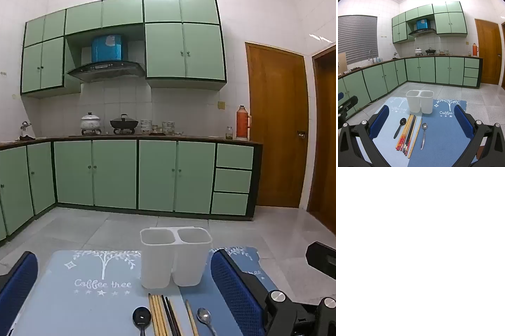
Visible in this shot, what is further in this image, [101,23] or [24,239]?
[101,23]

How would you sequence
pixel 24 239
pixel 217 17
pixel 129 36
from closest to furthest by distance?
pixel 24 239 < pixel 217 17 < pixel 129 36

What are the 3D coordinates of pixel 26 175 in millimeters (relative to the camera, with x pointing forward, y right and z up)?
(1600, -1236, -47)

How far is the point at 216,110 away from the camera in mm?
2420

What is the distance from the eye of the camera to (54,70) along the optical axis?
6.552 ft

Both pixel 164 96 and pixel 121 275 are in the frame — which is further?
pixel 164 96

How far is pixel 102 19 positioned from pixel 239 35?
1.624 meters

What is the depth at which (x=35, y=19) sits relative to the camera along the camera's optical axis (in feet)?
6.114

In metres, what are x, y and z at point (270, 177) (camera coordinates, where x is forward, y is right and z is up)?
(2.521, 1.312, -0.090)

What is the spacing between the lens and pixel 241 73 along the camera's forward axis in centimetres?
232.1

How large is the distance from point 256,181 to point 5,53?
9.970ft

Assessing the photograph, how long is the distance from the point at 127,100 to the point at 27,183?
1.477m

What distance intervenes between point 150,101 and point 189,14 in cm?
112.7

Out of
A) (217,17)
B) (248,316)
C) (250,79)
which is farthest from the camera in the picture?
(250,79)

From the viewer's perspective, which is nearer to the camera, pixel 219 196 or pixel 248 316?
pixel 248 316

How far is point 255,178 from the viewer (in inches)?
77.95

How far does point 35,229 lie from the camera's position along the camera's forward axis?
5.189 ft

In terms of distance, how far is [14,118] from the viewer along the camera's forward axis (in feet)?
6.589

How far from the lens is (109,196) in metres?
2.111

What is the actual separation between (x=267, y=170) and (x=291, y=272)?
1498 mm

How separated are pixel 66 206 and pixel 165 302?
2.127 m

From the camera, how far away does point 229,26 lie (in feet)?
7.256

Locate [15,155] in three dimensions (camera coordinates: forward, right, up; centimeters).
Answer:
(143.8, -123.3, 13.0)
